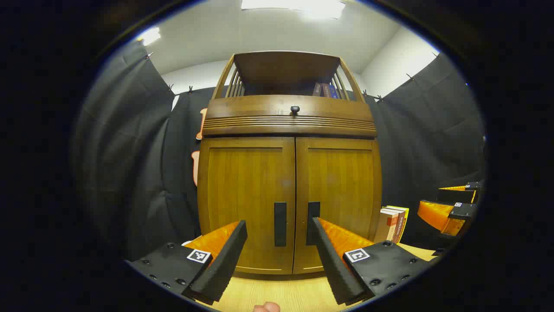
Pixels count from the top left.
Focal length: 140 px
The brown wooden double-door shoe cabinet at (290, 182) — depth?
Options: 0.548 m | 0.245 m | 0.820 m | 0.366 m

0.366 m

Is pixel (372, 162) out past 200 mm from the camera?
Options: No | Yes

Yes

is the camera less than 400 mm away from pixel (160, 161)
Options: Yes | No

No

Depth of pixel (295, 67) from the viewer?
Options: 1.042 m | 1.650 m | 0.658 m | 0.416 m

0.658 m

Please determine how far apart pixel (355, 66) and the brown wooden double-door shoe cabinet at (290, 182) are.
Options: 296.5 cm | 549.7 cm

296.5 cm

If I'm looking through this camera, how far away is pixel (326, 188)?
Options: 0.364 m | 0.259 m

0.364 m

